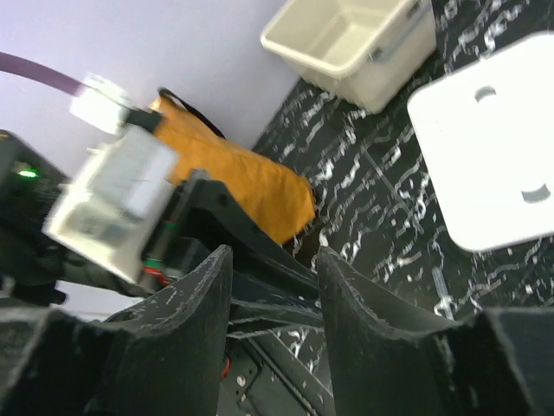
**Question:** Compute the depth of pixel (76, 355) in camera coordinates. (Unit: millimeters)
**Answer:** 40

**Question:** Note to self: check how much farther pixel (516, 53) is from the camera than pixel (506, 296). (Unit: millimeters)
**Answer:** 102

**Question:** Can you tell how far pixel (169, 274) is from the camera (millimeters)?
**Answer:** 163

